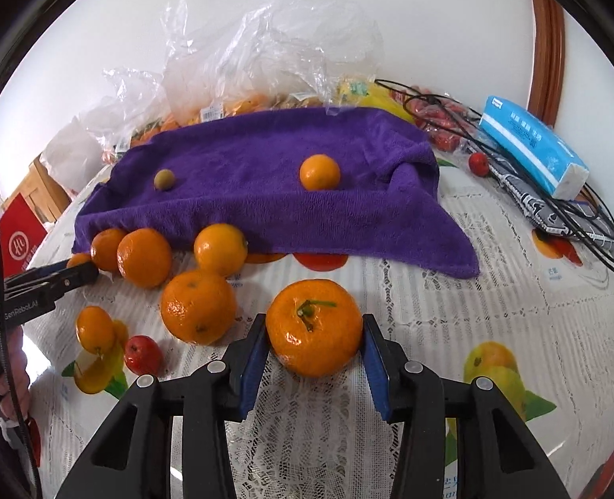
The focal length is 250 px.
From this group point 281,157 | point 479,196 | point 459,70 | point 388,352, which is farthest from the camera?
point 459,70

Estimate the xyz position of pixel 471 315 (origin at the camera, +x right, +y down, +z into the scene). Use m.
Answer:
(0.096, 0.038, 0.117)

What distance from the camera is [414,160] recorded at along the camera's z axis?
15.9 cm

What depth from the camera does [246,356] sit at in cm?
7.8

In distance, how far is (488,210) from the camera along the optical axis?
0.173 m

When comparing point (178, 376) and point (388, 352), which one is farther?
point (178, 376)

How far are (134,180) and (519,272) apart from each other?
1.361ft

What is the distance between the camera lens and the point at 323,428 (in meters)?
0.089

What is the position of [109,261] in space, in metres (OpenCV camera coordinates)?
(-0.162, 0.008, 0.152)

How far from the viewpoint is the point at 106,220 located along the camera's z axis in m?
0.168

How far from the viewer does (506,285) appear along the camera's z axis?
0.409 ft

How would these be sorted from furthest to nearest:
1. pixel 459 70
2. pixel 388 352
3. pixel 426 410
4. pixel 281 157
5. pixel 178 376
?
pixel 459 70 → pixel 281 157 → pixel 178 376 → pixel 388 352 → pixel 426 410

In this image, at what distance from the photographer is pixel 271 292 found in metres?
0.144

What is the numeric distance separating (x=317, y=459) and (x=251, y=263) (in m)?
0.124

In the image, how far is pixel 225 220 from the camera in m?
0.154

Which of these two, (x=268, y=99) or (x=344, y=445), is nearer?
(x=344, y=445)

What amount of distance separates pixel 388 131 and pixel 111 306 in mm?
291

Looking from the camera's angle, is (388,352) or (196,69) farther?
(196,69)

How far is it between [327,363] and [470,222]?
0.162 m

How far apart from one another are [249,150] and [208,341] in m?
0.235

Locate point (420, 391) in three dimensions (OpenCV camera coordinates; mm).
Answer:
(33, 41, 57)

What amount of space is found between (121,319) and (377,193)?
196 millimetres

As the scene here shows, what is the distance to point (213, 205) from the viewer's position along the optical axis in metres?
0.151
